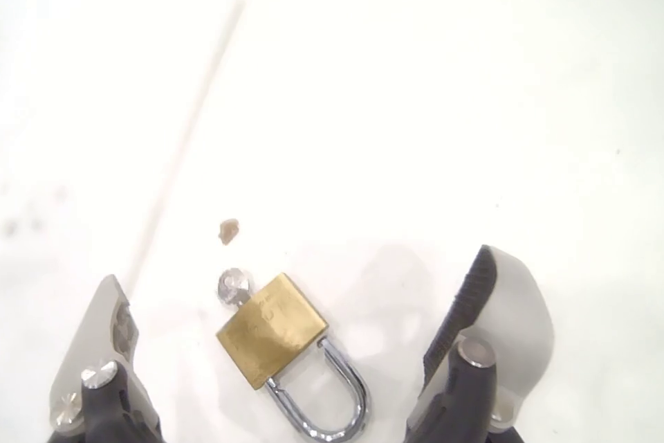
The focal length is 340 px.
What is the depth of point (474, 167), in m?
0.153
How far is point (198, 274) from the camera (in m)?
0.180
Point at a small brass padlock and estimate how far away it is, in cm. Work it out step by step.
Pixel: (276, 322)
Edges: (225, 271), (353, 437)
Size in pixels = sqrt((353 - 225)^2 + (437 - 271)^2) = 210 px
Physical size ≈ 9.9 cm
Depth = focal length * physical size / size in pixels = 340 * 9.9 / 210 = 16.0 cm
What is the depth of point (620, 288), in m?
0.128
